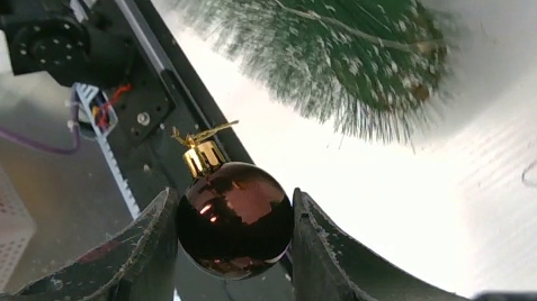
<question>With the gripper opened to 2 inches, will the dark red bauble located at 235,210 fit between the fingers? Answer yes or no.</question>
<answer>Yes</answer>
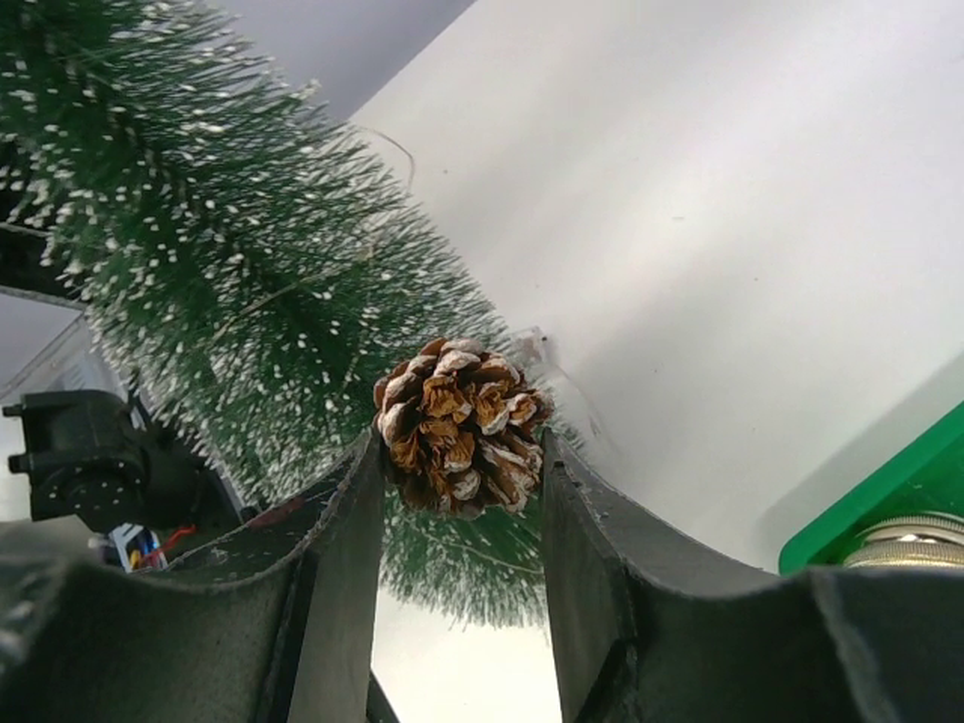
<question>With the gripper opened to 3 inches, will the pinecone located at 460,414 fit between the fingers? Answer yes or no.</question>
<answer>Yes</answer>
